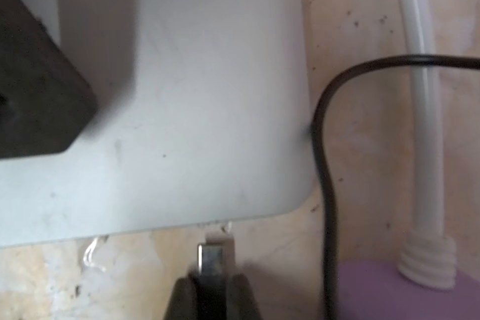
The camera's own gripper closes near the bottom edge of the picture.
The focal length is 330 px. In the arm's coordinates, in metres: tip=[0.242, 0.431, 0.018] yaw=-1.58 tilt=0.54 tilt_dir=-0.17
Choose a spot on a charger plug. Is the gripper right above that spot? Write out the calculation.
Charger plug: pixel (211, 262)
Spot straight below the gripper: (209, 307)
Gap right in the picture ≈ 0.000 m
Gap up in the picture ≈ 0.012 m
Picture right, in the arm's axes = (cos(yaw), sin(yaw)) = (cos(-1.58), sin(-1.58)) = (-0.009, -1.000)
Picture up, in the arm's axes = (-sin(yaw), cos(yaw)) = (1.000, -0.009)
Move = gap right × picture right + gap up × picture up = 0.000 × (-0.009, -1.000) + 0.012 × (1.000, -0.009) = (0.012, 0.000) m
Target = tip + move = (0.242, 0.431) + (0.012, 0.000) = (0.254, 0.431) m
Length of the move = √(0.012² + 0.000²) = 0.012 m
Lined up (within 0.02 m)? 0.012 < 0.02, so yes
